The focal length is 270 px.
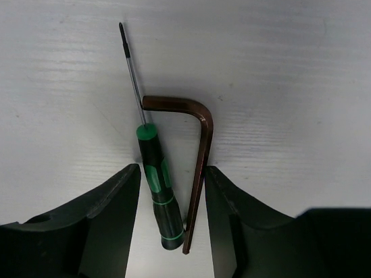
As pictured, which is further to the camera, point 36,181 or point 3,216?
point 3,216

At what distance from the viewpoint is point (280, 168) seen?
15.4 centimetres

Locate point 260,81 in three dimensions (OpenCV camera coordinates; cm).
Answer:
(3.3, -2.5, 11.7)

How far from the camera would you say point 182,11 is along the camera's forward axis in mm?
98

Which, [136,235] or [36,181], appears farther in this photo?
[136,235]

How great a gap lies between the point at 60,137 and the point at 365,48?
0.481 ft

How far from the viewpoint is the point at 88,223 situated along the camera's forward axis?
2.79 inches

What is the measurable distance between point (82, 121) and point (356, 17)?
4.94 inches

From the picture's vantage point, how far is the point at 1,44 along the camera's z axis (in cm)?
10.5

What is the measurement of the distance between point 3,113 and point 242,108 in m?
0.117

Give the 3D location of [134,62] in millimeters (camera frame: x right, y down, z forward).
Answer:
(-22, -32, 111)

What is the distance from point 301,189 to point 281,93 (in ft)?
0.250

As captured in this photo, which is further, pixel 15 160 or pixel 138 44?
pixel 15 160

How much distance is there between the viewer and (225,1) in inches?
3.76

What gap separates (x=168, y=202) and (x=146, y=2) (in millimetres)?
106

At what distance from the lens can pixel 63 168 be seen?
6.03 inches

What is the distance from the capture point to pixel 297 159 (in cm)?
14.9

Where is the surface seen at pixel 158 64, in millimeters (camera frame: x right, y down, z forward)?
(-11, -32, 111)

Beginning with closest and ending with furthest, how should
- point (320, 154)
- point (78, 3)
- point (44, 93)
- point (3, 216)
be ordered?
point (78, 3)
point (44, 93)
point (320, 154)
point (3, 216)

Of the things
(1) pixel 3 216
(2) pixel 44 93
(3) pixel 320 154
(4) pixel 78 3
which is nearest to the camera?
(4) pixel 78 3

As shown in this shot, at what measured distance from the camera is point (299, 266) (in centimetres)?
3.9

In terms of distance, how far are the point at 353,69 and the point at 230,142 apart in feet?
0.210

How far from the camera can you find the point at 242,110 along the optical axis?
0.416ft
